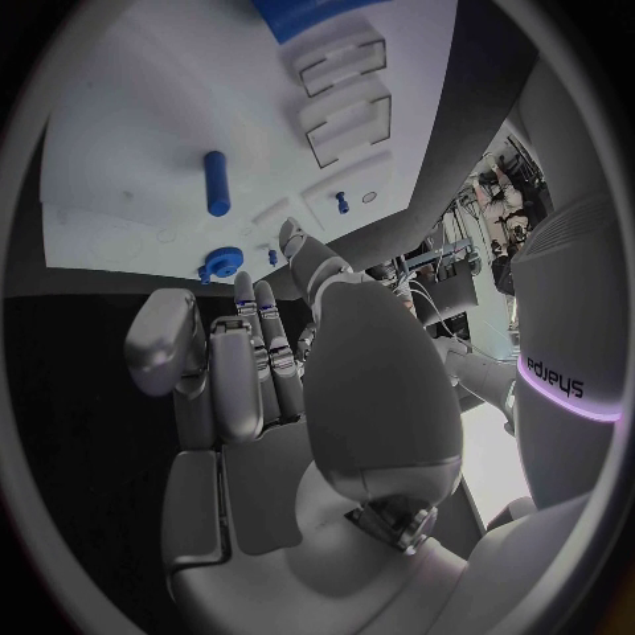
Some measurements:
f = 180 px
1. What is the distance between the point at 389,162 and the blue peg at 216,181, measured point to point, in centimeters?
18.6 cm
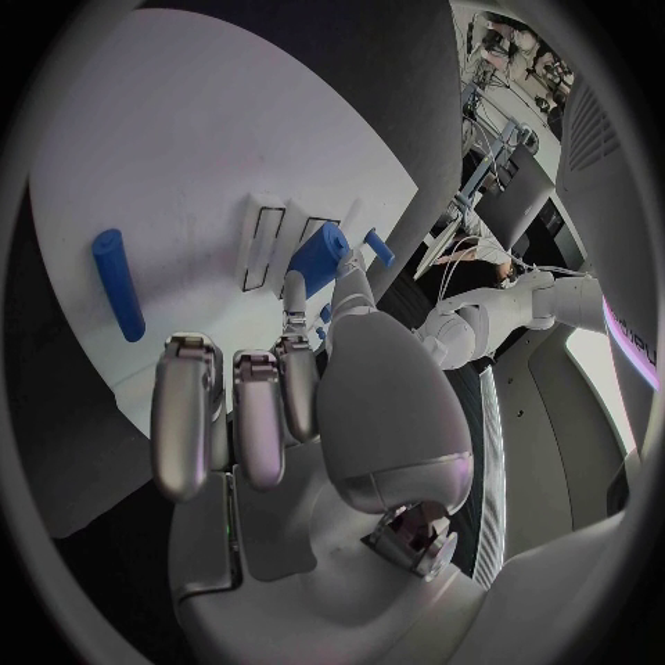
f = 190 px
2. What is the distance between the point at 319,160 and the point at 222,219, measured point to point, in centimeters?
7.2 cm
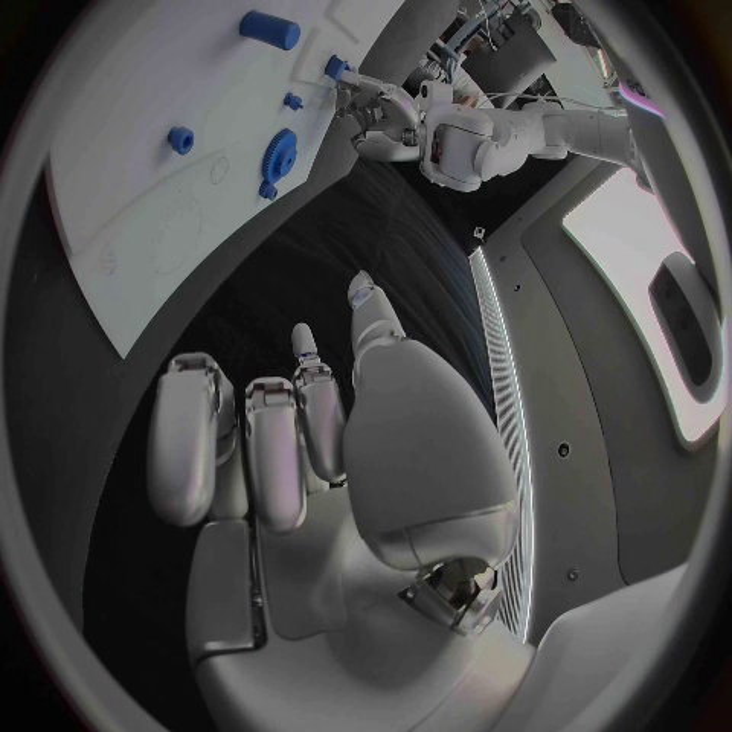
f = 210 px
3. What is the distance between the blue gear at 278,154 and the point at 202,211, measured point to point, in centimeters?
11.2 cm
